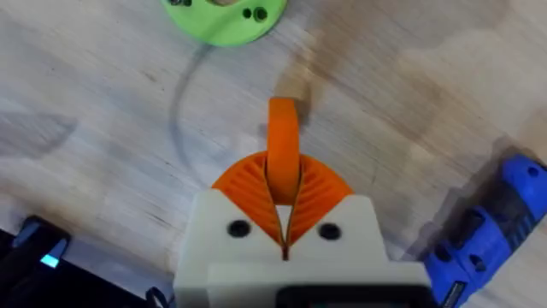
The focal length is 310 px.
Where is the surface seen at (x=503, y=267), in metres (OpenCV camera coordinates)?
(0.218, 0.114, 0.301)

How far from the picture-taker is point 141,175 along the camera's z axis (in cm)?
28.4

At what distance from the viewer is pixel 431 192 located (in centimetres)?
27.3

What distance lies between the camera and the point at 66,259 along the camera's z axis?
1.090ft

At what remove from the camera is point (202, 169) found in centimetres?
27.7

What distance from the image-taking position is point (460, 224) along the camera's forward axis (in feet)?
0.856

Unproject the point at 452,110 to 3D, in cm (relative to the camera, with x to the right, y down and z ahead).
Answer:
(13.6, -3.0, 24.3)

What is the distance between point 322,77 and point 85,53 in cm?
18.5

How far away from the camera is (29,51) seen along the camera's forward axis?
0.244 metres

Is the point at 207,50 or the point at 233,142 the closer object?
the point at 207,50

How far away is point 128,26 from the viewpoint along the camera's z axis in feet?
0.763

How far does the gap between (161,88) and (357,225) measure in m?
0.186

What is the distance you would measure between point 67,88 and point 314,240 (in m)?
0.239

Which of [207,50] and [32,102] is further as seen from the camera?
[32,102]

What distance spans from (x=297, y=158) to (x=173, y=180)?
0.147 meters

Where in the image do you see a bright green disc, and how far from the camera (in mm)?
[224, 13], 207 mm

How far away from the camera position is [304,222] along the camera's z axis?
15.5cm

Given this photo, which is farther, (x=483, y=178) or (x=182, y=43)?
(x=483, y=178)
